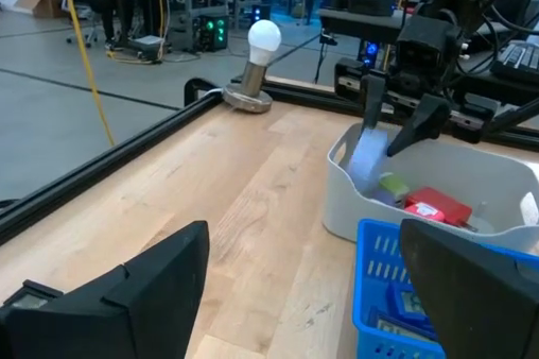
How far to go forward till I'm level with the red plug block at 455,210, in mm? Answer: 235 millimeters
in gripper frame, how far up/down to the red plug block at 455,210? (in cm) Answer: 10.9 centimeters down
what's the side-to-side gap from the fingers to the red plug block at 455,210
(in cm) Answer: 18.7 centimeters to the right
